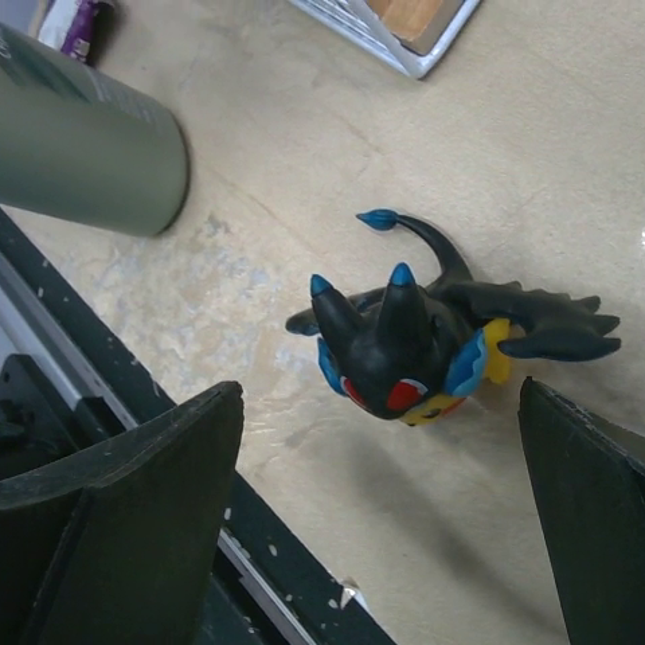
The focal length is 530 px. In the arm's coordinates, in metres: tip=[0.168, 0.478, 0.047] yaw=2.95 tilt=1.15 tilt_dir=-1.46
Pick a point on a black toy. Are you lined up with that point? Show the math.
Black toy: at (406, 350)
Spot straight below the gripper: (377, 394)
Offset right in the image ~ 0.024 m
Offset up in the image ~ 0.007 m
Image right, in the arm's axes = (cos(yaw), sin(yaw)) = (cos(2.95), sin(2.95)) = (-0.982, 0.190)
Image up, in the arm's axes = (-sin(yaw), cos(yaw)) = (-0.190, -0.982)
Move = offset right * image right + offset up * image up = 0.024 * (-0.982, 0.190) + 0.007 * (-0.190, -0.982) = (-0.025, -0.002) m
Target = tip + move = (0.168, 0.478) + (-0.025, -0.002) = (0.143, 0.476) m
Distance to move = sqrt((-0.025)**2 + (-0.002)**2) = 0.025 m
Lined up (within 0.02 m)? 0.025 >= 0.02, so no
